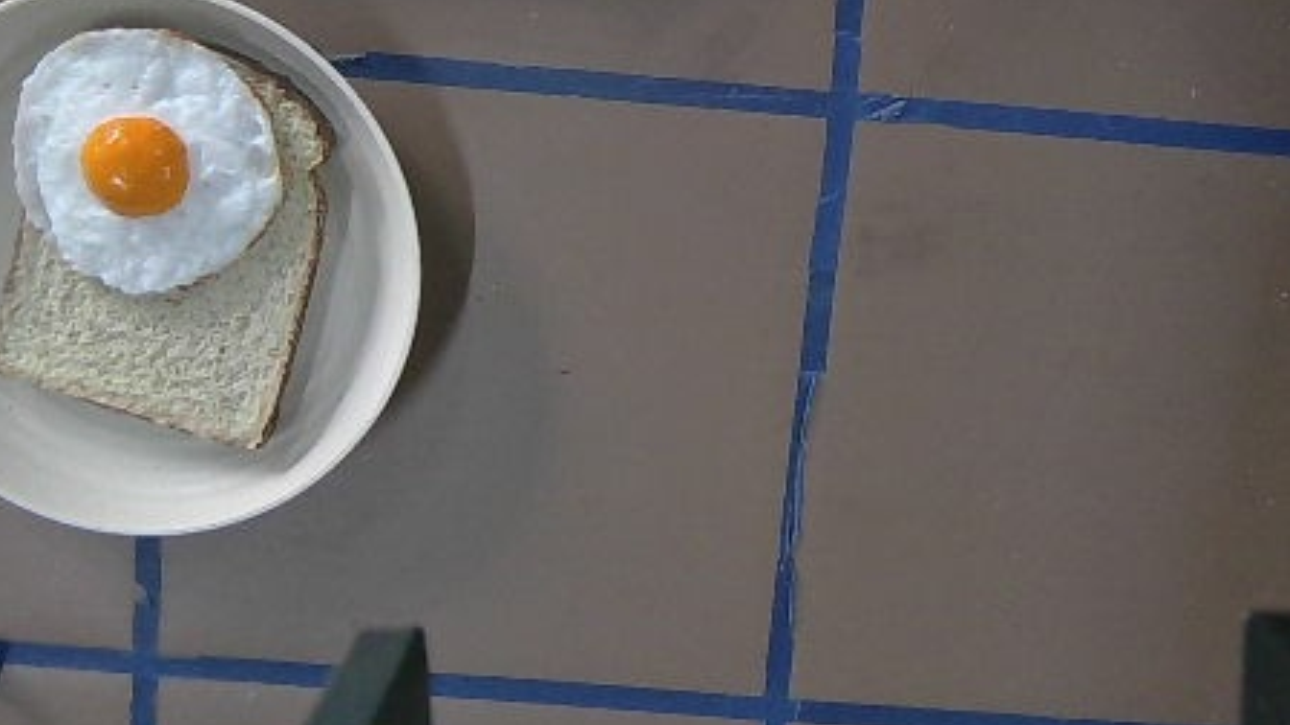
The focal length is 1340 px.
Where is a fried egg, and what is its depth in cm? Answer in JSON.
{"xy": [142, 139], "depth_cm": 45.2}
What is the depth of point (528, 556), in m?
0.512
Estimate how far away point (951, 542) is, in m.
0.514
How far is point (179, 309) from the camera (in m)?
0.478
